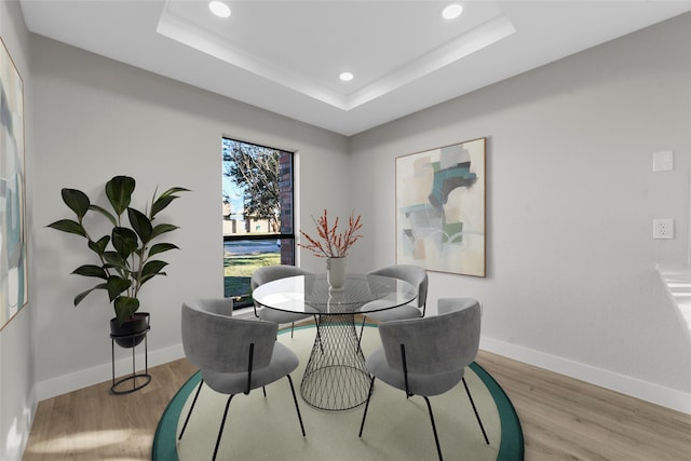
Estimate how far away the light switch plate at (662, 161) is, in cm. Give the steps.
Endpoints: (663, 150), (663, 171)
Physical size ~ 14.4 cm
Size in pixels = 171 - 150 = 21 px
Focal length ~ 300 px
Depth = focal length * physical size / size in pixels = 300 * 14.4 / 21 = 205.7 cm
